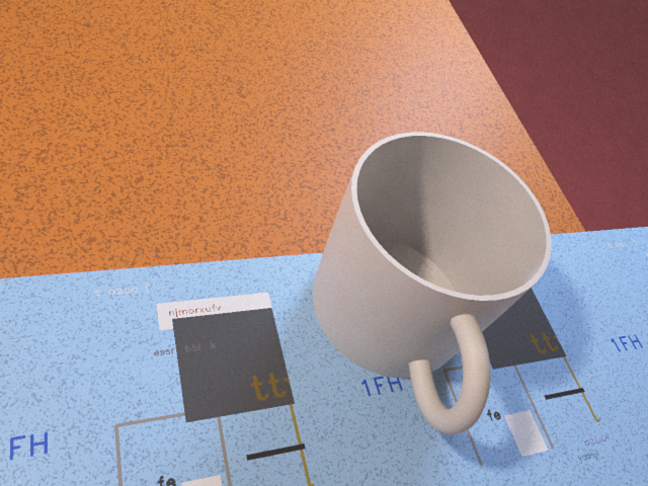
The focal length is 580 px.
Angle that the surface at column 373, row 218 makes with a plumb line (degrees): 3°
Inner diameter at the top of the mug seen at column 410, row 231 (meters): 0.083 meters
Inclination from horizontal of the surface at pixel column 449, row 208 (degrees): 88°
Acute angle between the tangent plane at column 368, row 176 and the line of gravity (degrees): 1°
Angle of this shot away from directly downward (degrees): 39°
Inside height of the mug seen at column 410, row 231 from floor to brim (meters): 0.076 meters
